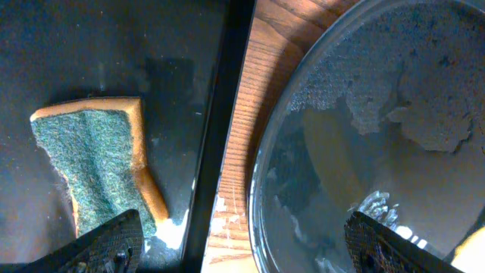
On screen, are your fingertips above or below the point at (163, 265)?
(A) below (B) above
B
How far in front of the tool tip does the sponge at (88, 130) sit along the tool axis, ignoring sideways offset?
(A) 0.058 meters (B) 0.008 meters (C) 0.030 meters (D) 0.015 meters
A
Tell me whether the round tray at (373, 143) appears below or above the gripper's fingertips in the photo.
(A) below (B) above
B
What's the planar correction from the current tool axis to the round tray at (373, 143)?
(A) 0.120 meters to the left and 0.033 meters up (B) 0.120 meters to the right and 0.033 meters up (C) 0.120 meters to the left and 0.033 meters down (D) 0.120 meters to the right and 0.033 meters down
D
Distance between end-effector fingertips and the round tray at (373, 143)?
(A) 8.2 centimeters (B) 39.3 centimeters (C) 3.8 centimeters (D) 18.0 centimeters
D
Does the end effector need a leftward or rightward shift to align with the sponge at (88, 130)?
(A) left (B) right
A
